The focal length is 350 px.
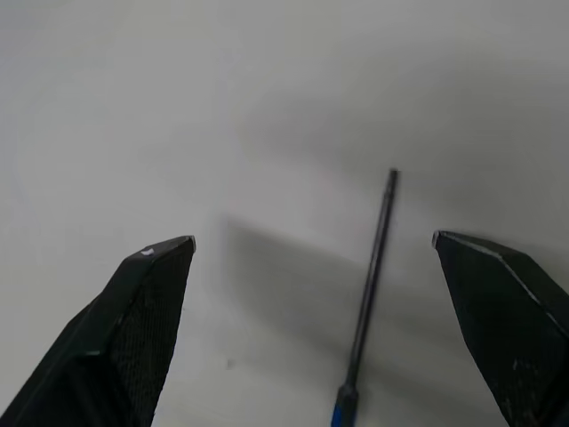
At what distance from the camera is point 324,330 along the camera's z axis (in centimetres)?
11.4

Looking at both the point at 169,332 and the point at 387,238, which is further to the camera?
the point at 387,238

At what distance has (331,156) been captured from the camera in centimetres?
11.7

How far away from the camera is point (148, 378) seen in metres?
0.07

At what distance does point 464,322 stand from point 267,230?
0.213ft

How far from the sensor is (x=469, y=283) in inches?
3.23

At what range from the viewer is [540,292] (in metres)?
0.06

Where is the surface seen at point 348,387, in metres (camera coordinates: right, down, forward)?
(0.022, 0.055, 0.111)

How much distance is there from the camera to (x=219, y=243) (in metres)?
0.12

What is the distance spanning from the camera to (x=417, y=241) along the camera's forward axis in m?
0.11

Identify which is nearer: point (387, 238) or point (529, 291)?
point (529, 291)

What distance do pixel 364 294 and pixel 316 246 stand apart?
22 millimetres

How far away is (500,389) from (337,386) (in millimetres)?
53

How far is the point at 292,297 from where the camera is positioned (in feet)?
0.39

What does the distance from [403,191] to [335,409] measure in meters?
0.07

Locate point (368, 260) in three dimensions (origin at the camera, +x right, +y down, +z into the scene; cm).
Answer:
(2.9, 1.5, 11.3)

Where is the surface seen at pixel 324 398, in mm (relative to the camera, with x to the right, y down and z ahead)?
(14, 60, 113)

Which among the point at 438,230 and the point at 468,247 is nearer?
the point at 468,247

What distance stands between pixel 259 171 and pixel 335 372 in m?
0.07

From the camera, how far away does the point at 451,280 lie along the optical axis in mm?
90
